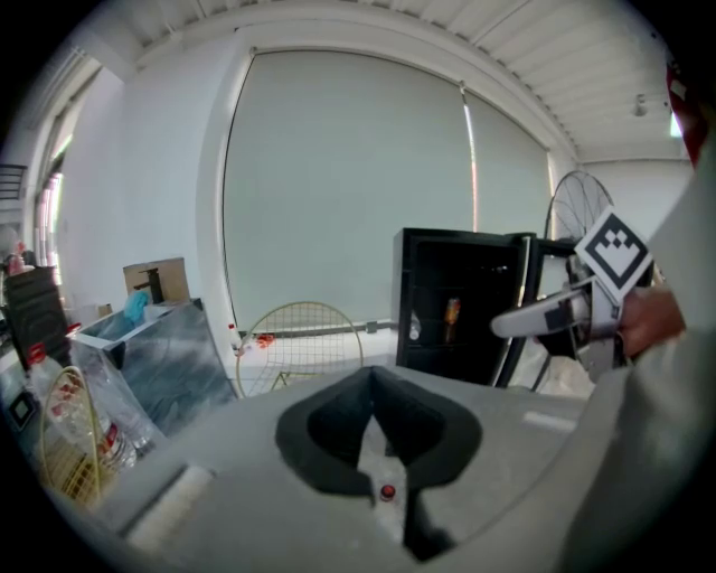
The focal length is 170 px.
depth of the spot at (323,297)
Tell me briefly.
=> The scene depth at the spot at (323,297) is 1050 millimeters.
Give me the depth of the spot at (257,217). Tell me briefly.
=> The depth of the spot at (257,217) is 833 millimeters.
1500 millimeters: is the spot at (305,257) farther than that from the camera? Return a boolean.
=> False
How far from the spot at (423,146) is the spot at (323,348)? Answer in a sentence.
=> The estimated distance from the spot at (423,146) to the spot at (323,348) is 1528 millimeters.
